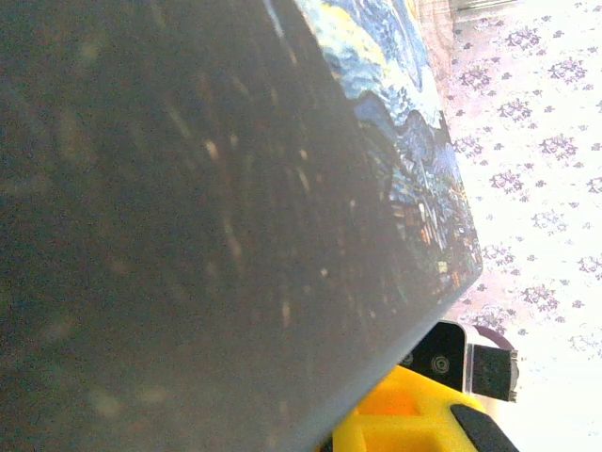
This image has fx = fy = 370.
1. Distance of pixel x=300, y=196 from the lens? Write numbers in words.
six centimetres
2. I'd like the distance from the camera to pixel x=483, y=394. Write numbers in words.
seventeen centimetres
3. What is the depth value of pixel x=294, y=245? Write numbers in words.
six centimetres
